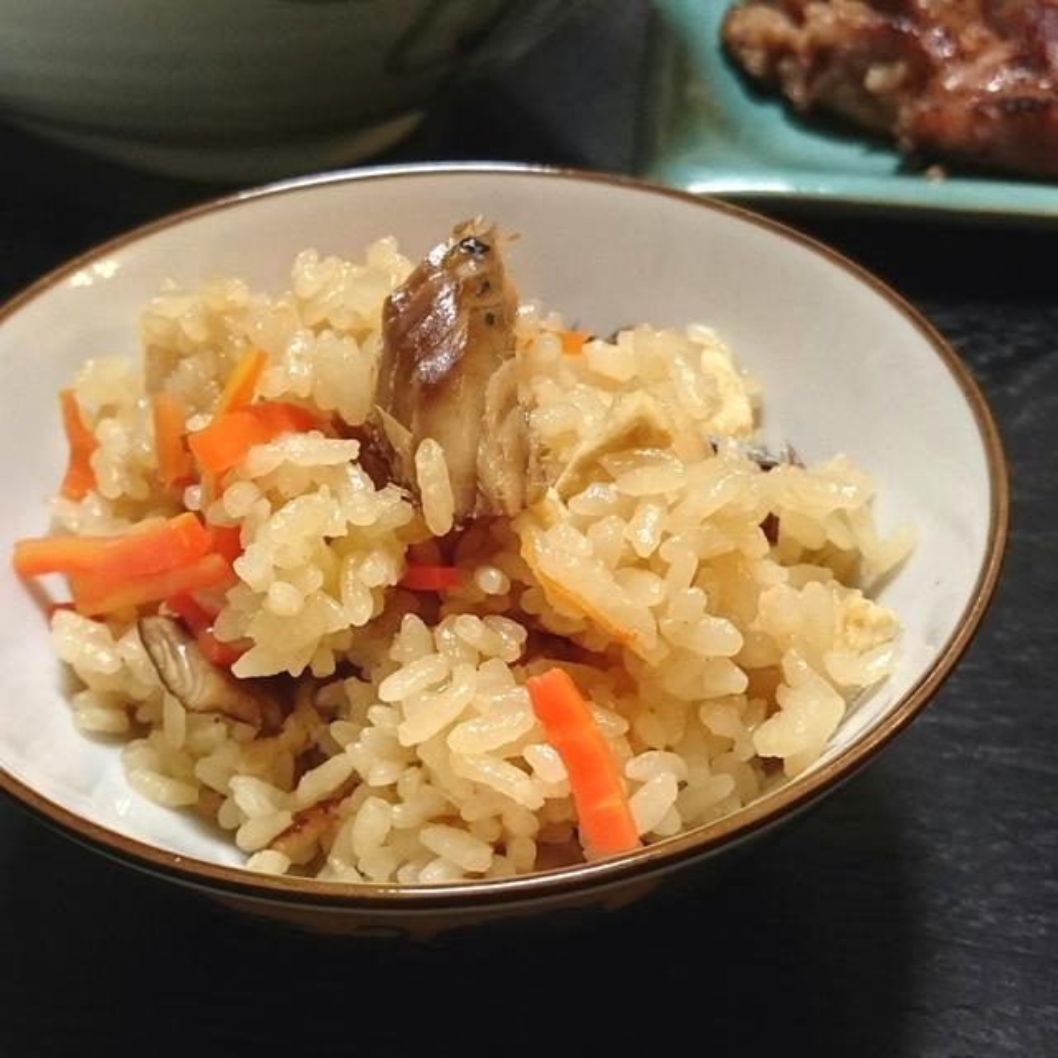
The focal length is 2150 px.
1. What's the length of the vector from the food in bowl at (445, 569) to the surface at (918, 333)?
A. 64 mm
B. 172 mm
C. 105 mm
A. 64 mm
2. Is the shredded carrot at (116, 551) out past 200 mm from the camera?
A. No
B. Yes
B. Yes
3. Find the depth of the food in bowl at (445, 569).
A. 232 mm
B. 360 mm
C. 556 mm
A. 232 mm
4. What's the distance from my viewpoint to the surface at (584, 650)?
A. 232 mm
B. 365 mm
A. 232 mm
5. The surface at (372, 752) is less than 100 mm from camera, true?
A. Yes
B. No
B. No
